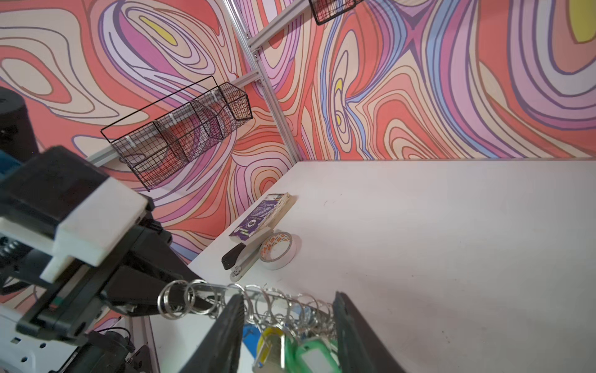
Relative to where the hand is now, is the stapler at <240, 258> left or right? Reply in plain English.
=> I'm going with left.
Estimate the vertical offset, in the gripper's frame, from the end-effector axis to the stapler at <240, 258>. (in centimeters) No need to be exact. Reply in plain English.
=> Go 29 cm down.
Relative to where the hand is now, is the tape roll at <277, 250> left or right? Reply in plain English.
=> I'm going with left.
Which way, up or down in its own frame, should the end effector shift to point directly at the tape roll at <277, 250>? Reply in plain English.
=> Shift down.
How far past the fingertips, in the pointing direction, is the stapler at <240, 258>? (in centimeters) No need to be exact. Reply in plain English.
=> About 32 cm along the axis.
